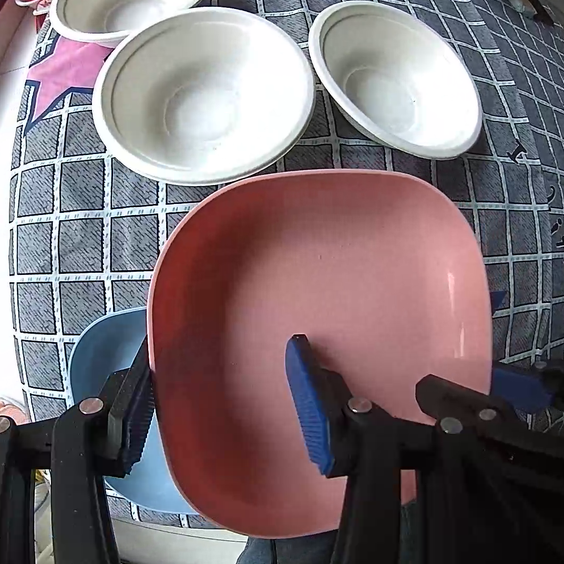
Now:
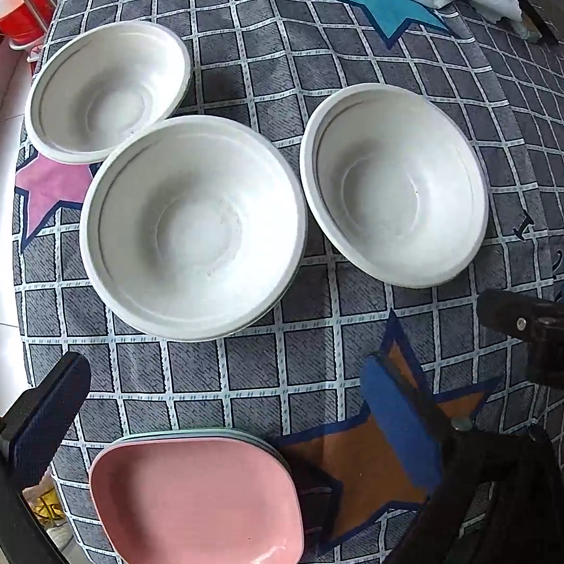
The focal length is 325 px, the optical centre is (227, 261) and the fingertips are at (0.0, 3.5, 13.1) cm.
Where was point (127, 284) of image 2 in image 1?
[136, 142]
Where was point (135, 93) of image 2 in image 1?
[153, 4]
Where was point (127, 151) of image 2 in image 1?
[145, 32]
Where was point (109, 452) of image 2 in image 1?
[89, 331]
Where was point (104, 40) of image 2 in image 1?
out of view
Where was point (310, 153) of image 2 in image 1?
[317, 40]
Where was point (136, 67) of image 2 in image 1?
out of view
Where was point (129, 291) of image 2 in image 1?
[138, 147]
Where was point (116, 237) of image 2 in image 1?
[128, 104]
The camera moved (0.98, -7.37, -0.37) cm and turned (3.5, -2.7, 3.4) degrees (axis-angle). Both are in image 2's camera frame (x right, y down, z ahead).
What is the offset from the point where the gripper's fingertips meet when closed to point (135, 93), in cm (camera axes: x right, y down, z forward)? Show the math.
Same point in image 1: (153, 4)
Lens distortion: too large to triangulate
Depth ~ 24.0 cm
Right of the camera ~ -7.8 cm
Down from the camera ~ -14.2 cm
From the fingertips = (right, down, depth) - fingertips = (-7.8, -14.2, 24.0) - (0.0, 3.5, 13.1) = (-7.8, -17.7, 10.9) cm
Between the fingers? no
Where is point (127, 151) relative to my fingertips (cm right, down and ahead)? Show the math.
Same point in image 1: (145, 32)
Lens distortion: too large to triangulate
Depth ~ 19.3 cm
Right of the camera ~ -6.4 cm
Down from the camera ~ -7.1 cm
From the fingertips = (right, down, depth) - fingertips = (-6.4, -7.1, 19.3) - (0.0, 3.5, 13.1) = (-6.4, -10.6, 6.2) cm
Between the fingers? no
